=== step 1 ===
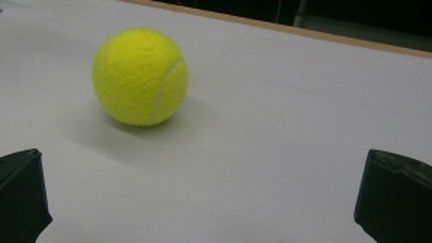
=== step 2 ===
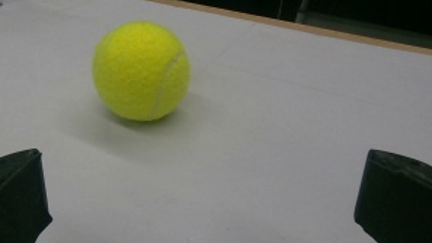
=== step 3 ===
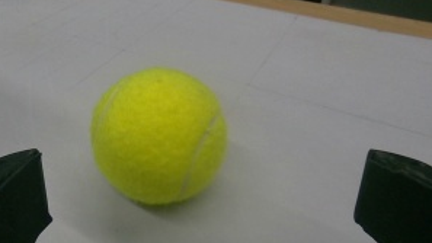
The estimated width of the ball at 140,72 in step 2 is 6 centimeters.
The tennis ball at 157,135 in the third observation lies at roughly 13 centimeters from the camera.
